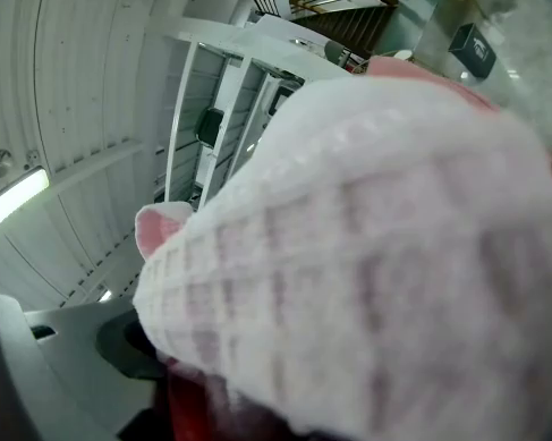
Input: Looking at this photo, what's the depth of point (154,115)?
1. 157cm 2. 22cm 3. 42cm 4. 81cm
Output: 1.
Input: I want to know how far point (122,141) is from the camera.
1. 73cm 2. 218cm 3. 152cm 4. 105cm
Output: 3.
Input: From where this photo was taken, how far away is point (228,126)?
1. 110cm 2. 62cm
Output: 1.
